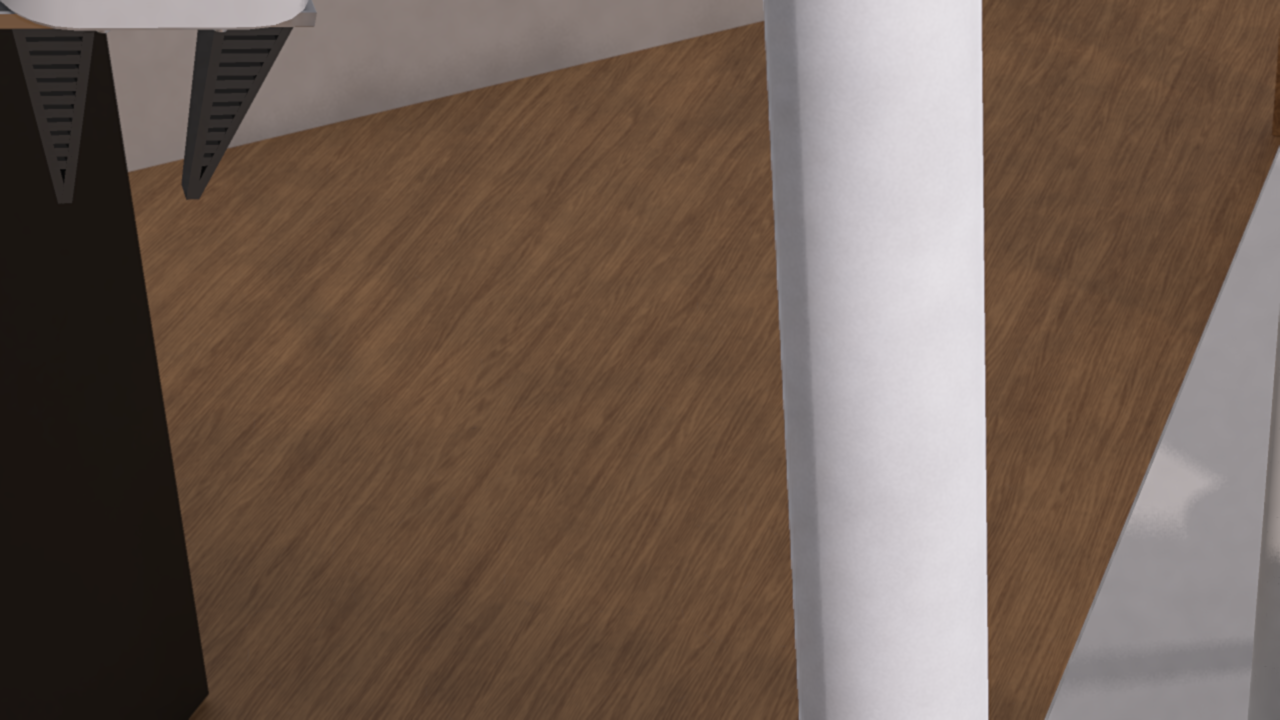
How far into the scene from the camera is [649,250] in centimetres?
347.8

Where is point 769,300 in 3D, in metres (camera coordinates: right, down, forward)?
(0.151, -0.069, 3.361)

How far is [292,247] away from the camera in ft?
11.571

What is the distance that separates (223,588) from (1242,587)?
68.67 inches

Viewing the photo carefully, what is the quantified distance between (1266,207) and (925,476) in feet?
3.294

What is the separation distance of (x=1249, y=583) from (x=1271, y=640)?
174mm

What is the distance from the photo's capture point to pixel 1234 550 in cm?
134.6

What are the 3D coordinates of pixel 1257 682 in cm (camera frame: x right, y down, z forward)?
(25.0, 13.0, 116.7)

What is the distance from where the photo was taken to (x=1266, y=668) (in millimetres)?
1160

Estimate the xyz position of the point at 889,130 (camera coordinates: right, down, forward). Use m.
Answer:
(0.054, -0.050, 0.628)

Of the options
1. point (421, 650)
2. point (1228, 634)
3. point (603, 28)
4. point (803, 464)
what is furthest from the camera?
point (603, 28)

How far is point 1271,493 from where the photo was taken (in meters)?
1.120

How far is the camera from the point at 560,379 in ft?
10.603

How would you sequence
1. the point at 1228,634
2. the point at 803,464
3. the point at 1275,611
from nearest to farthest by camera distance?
1. the point at 803,464
2. the point at 1275,611
3. the point at 1228,634

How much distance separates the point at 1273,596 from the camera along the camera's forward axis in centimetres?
114.1

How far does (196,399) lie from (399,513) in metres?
0.346

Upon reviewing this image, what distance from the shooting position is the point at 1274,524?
44.30 inches

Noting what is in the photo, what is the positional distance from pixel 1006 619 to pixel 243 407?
0.916 m

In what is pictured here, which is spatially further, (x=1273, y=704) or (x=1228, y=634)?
(x=1228, y=634)

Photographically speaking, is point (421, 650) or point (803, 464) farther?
point (421, 650)

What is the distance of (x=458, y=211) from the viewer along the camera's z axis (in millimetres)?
3587

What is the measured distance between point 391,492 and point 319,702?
1.179ft

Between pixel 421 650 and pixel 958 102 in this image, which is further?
pixel 421 650
